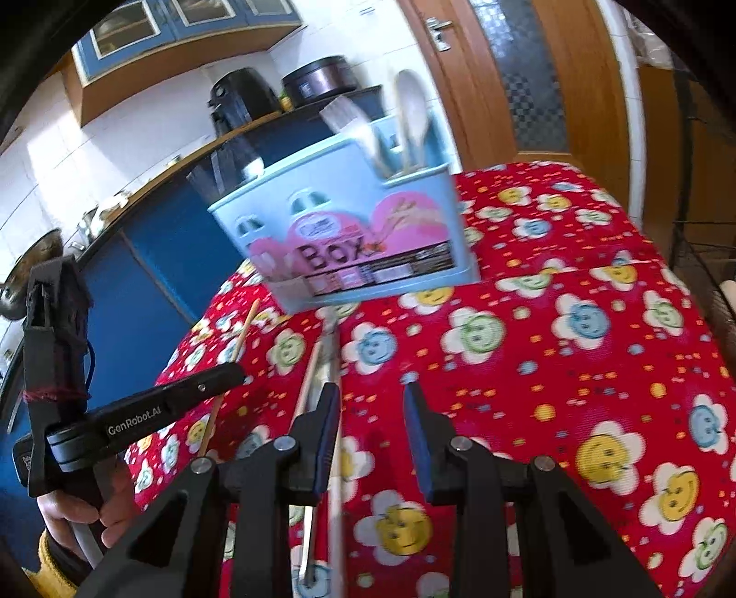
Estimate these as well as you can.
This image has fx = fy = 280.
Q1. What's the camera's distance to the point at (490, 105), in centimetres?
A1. ~88.2 centimetres

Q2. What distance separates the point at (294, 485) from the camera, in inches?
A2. ~2.6 inches

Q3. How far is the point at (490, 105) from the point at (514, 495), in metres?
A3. ~1.374 metres

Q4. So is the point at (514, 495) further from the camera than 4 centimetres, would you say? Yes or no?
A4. yes

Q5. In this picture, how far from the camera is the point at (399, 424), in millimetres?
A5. ~156 millimetres

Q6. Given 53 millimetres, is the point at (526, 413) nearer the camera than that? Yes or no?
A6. no

